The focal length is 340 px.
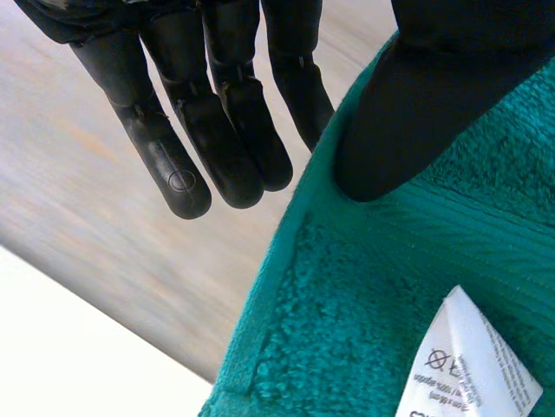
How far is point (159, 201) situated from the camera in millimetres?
546

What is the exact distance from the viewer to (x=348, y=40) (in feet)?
1.725

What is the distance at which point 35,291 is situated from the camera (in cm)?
52.8

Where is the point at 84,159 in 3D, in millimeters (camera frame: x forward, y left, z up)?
(542, 311, 83)

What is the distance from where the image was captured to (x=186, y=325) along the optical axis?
562mm

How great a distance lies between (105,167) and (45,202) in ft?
0.380

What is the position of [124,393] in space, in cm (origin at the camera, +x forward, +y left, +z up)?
(48.8, 22.2, -26.2)

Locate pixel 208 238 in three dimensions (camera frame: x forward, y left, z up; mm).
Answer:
(550, 113, -44)

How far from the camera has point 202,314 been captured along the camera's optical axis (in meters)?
0.560

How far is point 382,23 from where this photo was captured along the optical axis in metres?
0.523

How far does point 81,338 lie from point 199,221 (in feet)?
0.821

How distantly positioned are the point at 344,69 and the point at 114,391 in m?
0.595

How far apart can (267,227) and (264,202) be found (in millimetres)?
39

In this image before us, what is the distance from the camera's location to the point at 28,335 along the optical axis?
52.8cm

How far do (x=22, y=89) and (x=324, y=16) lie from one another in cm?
49.0

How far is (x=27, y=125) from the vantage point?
53.9 centimetres

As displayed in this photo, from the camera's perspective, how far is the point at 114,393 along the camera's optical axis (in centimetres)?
49.7

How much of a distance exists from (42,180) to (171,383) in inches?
14.97
